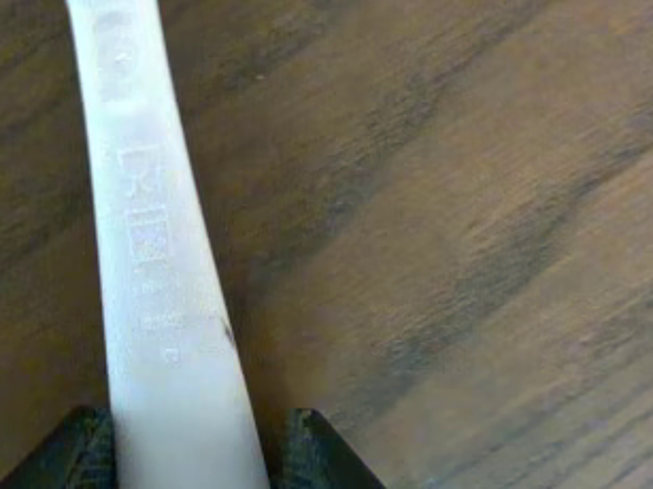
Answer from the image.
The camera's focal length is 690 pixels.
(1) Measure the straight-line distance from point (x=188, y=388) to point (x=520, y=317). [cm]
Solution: Roughly 4.9cm
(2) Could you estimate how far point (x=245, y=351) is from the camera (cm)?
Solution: Roughly 9.9cm
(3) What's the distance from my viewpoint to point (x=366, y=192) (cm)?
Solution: Roughly 10.1cm
